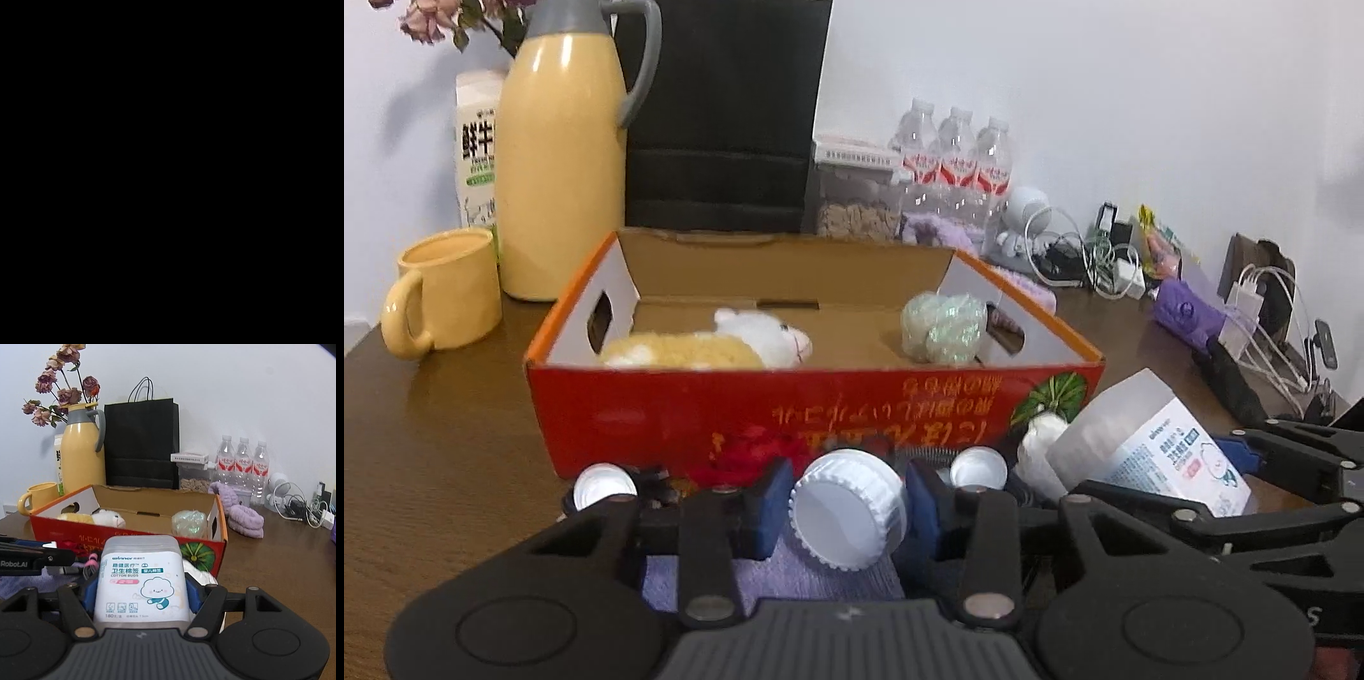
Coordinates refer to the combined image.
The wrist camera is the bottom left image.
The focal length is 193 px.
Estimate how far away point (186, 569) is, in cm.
22.4
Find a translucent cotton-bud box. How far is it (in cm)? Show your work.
Pixel: (140, 576)
Edge pixels: (97, 583), (186, 584)
Apparent size = √((186 − 97)² + (584 − 583)²) = 89 px
Actual size ≈ 5.4 cm
Depth = focal length × actual size / apparent size = 193 × 5.4 / 89 = 11.7 cm
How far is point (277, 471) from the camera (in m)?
0.541
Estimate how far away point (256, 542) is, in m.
0.362
